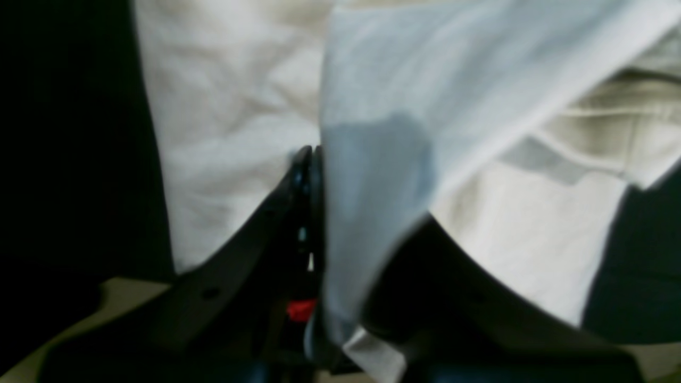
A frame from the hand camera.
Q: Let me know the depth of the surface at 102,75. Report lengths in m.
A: 0.164 metres
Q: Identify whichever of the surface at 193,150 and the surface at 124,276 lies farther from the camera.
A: the surface at 124,276
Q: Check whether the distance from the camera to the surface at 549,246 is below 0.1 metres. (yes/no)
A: no
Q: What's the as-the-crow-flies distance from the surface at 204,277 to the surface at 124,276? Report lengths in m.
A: 0.195 metres
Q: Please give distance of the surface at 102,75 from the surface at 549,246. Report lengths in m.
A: 0.269 metres
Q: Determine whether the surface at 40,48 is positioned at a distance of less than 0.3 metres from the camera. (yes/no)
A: yes
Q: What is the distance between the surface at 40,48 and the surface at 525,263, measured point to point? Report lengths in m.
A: 0.300 metres
